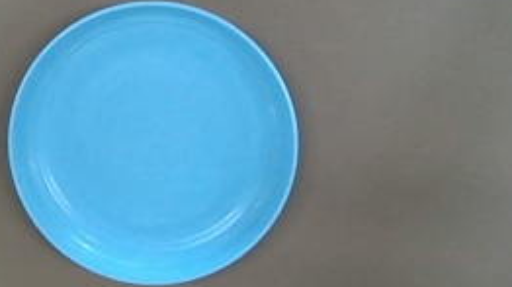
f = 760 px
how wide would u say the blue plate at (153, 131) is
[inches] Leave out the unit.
7.9
